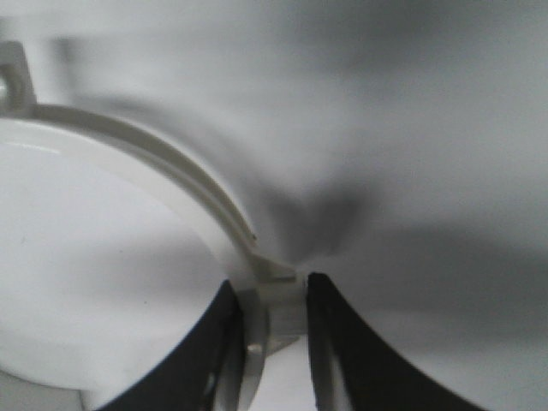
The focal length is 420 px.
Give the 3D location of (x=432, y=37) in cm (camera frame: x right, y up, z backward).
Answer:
(4.4, 4.3, -11.5)

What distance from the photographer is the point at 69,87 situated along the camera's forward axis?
0.413 feet

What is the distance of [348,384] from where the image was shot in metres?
0.067

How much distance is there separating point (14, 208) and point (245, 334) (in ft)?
0.296

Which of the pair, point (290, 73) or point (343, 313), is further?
point (290, 73)

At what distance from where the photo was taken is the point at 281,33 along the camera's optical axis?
118mm

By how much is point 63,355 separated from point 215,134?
9.5 cm

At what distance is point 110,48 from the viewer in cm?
12.2

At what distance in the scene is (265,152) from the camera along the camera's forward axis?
0.129 m

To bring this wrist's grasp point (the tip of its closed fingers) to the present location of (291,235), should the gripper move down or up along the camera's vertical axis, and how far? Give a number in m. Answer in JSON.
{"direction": "up", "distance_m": 0.019}

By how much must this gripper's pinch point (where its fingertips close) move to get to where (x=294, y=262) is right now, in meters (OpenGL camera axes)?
(0.005, 0.010, -0.024)

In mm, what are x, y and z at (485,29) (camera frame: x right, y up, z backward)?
(57, 44, -113)

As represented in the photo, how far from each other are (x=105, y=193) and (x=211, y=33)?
5.7 cm

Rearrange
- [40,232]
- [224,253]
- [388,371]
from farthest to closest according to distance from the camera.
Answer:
[40,232] > [224,253] > [388,371]

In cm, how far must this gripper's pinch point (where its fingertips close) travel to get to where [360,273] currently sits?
3.6

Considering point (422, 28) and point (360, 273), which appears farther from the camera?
point (360, 273)

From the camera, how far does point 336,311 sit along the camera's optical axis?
90mm

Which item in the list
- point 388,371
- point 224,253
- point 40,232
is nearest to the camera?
point 388,371

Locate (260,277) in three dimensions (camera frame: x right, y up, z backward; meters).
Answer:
(-0.003, -0.021, -0.110)

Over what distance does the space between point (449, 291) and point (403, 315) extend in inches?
0.68

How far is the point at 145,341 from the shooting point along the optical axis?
0.142 metres

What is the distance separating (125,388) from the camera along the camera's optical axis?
0.489 ft

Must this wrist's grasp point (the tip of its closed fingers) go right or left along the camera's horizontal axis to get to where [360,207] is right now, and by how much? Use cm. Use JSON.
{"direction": "right", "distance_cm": 2.5}

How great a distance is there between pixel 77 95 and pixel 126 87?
1.5cm

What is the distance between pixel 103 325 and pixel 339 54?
11.5 centimetres

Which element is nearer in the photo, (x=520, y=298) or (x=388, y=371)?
(x=388, y=371)

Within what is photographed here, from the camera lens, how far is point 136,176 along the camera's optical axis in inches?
4.14
